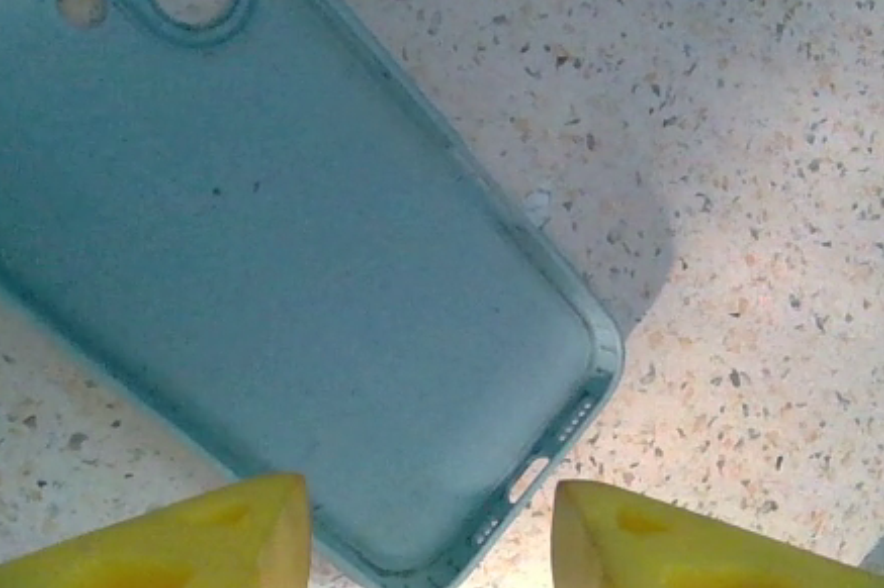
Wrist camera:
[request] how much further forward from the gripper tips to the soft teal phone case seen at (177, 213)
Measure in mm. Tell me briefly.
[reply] Close to 58mm.
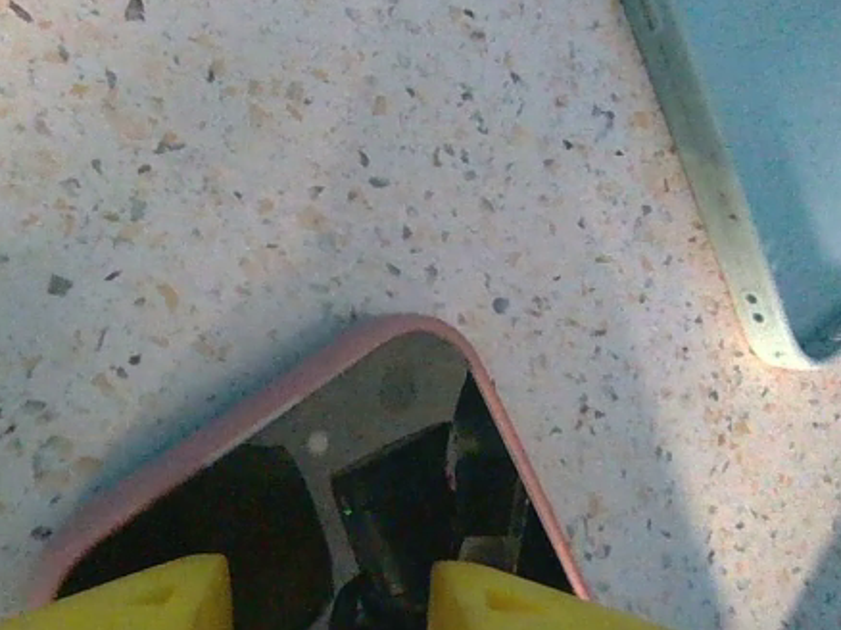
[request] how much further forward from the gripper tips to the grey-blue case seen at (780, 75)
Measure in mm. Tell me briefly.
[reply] Close to 103mm.
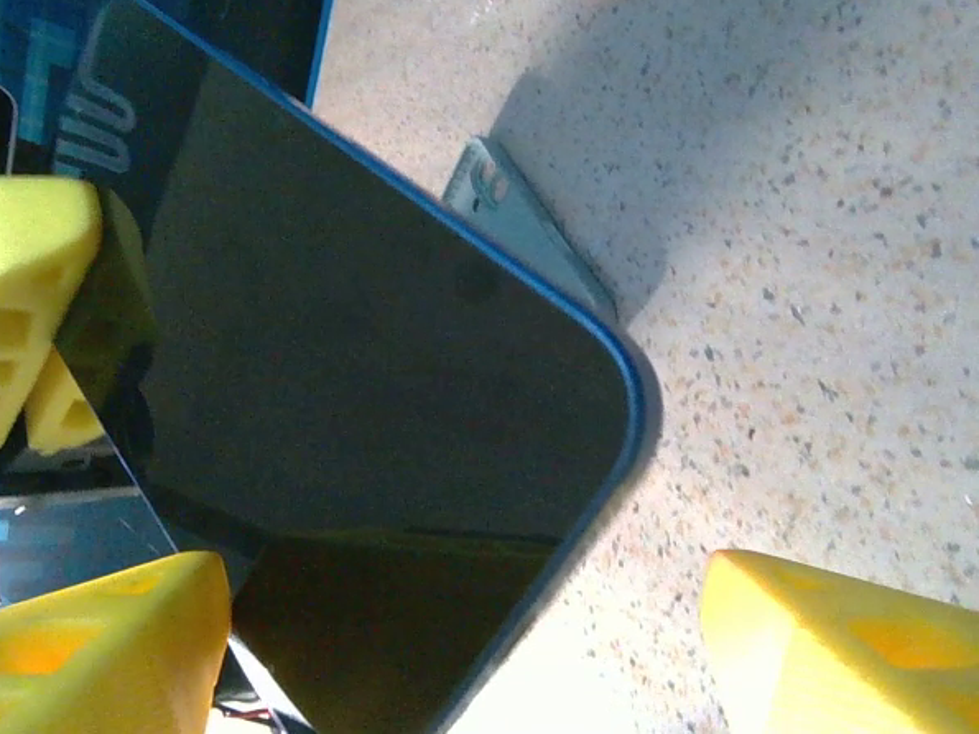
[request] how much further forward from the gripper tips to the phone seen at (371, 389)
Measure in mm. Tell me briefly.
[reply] Close to 7mm.
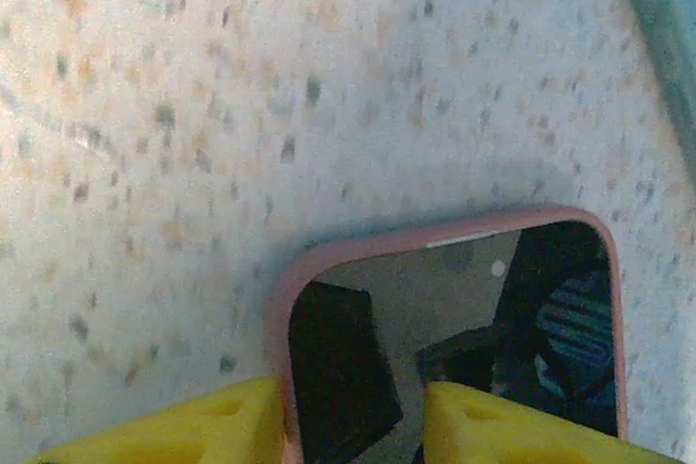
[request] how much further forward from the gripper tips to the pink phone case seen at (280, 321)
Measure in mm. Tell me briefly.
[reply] Close to 9mm.
